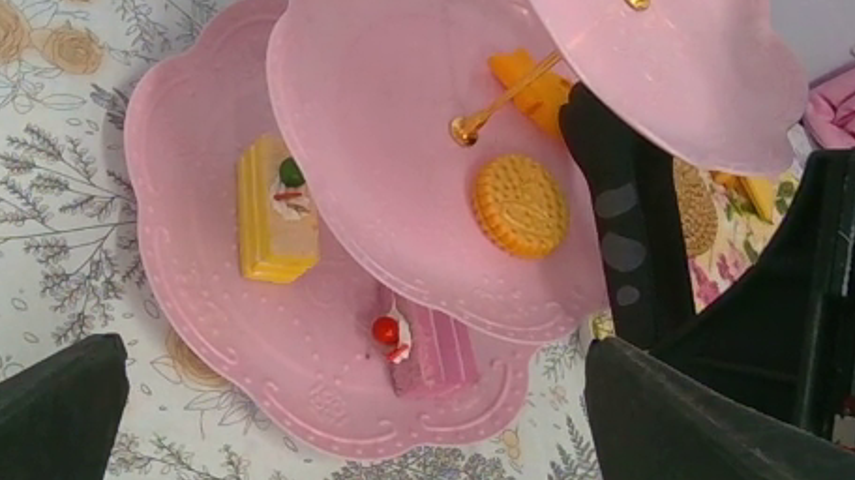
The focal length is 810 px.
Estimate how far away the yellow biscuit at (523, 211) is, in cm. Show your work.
True size ≈ 4.7 cm
Endpoints: (487, 163), (552, 250)
Size in pixels = √((552 − 487)² + (250 − 163)²) = 109 px
Depth = focal length × true size / size in pixels = 810 × 4.7 / 109 = 34.9 cm
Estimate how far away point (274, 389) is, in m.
0.369
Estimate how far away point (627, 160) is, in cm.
33.8
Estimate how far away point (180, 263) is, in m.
0.369
